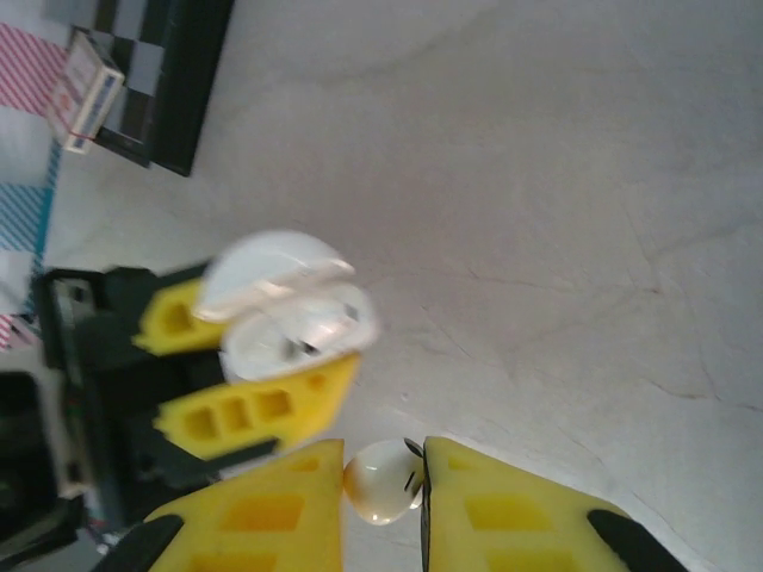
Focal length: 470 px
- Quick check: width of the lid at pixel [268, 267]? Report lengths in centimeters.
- around 1.9 cm
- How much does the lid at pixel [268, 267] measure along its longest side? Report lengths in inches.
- around 1.5 in
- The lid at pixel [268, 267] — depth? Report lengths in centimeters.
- around 13.0 cm
